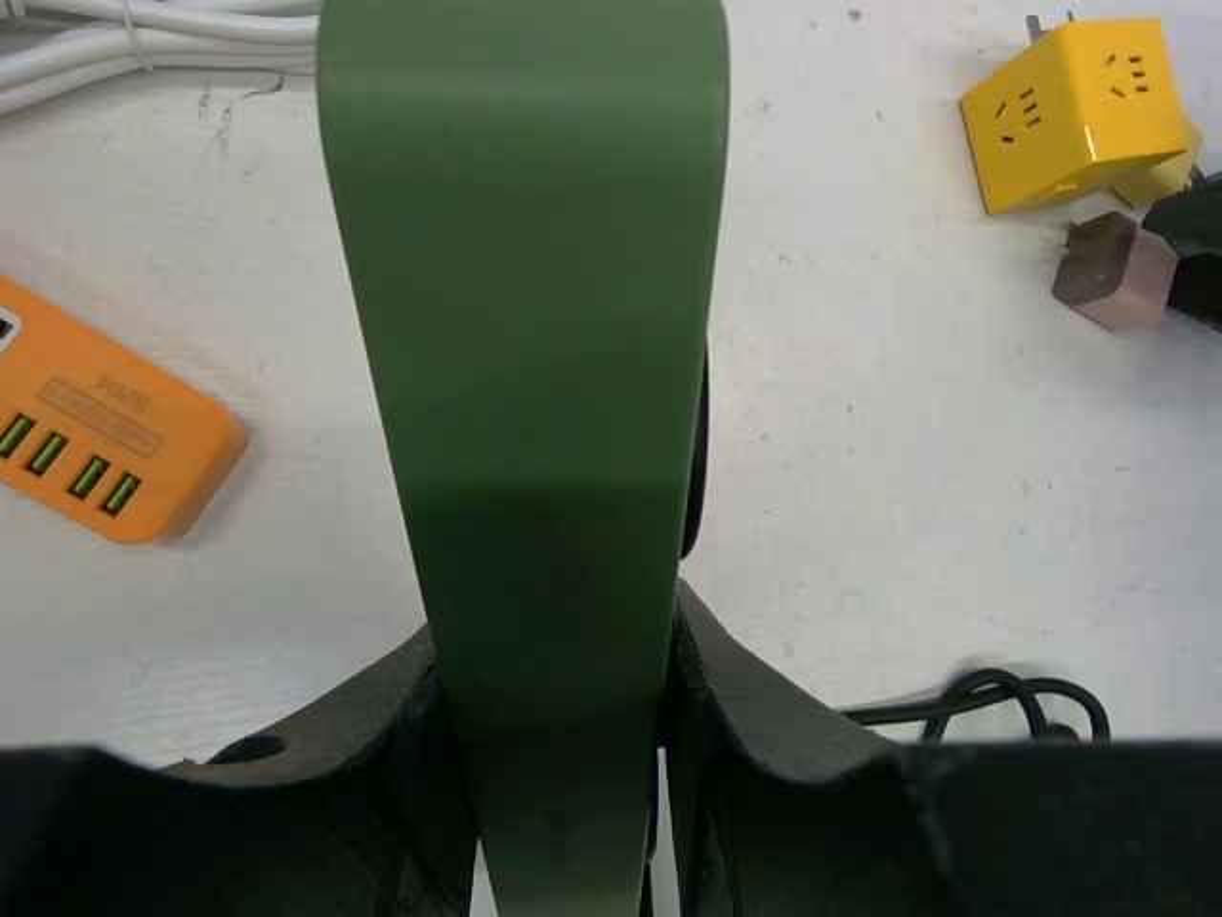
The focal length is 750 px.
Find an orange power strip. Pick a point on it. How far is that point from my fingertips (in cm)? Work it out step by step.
Where the fingertips would meet: at (582, 587), depth: about 14.8 cm
Orange power strip: at (107, 440), depth: about 21.2 cm
Ahead = object depth - fingertip depth = 21.2 - 14.8 = 6.4 cm
Right of the fingertips: about -14.0 cm
Down from the fingertips: about -3.1 cm
Straight-line distance = sqrt(ahead^2 + right^2 + down^2) = sqrt(6.4^2 + (-14.0)^2 + (-3.1)^2) = 15.7 cm
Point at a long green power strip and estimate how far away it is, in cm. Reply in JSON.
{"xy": [524, 148], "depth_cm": 5.2}
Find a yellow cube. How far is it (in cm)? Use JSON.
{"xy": [1079, 113], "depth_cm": 29.9}
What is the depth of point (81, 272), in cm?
23.9
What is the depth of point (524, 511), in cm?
7.3
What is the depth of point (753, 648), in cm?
30.2
